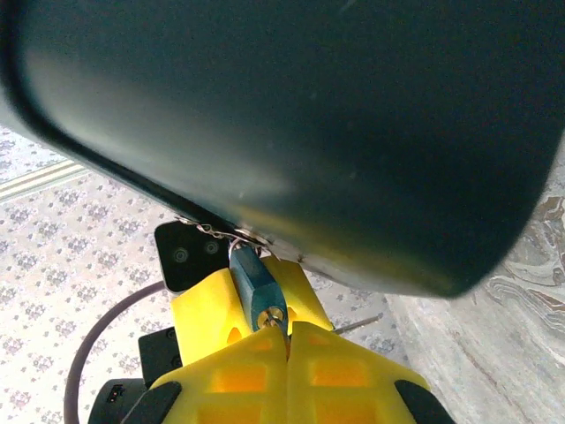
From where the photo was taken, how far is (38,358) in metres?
0.761

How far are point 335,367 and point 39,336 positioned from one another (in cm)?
93.1

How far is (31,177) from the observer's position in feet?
2.674

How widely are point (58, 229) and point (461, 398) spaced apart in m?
0.867

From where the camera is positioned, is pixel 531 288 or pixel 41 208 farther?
pixel 41 208

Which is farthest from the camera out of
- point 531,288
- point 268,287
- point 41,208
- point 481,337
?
point 41,208

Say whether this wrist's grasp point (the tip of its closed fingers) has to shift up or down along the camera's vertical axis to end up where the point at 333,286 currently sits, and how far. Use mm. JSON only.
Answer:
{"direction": "down", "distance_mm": 118}

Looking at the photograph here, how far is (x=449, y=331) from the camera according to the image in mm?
323

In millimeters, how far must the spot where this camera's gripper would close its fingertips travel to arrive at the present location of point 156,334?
106

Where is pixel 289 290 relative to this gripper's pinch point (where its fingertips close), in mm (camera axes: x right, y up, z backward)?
(1, 8, -29)

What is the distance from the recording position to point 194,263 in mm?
196

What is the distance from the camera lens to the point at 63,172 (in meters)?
0.815

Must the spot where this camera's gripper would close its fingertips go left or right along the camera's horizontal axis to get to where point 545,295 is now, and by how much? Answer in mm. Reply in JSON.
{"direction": "right", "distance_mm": 122}

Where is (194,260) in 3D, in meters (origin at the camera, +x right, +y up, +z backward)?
(-0.051, -0.027, -0.197)

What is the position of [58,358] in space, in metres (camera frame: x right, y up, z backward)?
(-0.499, -0.323, -0.756)

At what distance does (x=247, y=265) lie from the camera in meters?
0.107

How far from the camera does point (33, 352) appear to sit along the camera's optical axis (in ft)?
2.511

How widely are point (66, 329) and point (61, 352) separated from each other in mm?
51

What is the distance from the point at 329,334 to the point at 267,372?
21 mm

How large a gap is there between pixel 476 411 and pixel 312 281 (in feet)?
1.382

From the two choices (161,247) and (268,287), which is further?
(161,247)

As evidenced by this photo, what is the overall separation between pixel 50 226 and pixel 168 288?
799 mm

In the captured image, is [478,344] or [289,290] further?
[478,344]

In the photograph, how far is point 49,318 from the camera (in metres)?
0.776

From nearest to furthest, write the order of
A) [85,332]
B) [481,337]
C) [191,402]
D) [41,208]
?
[191,402] → [481,337] → [85,332] → [41,208]

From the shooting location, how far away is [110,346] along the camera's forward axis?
74.7 cm

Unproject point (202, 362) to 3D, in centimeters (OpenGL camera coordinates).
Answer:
(-1.7, -3.1, -7.1)
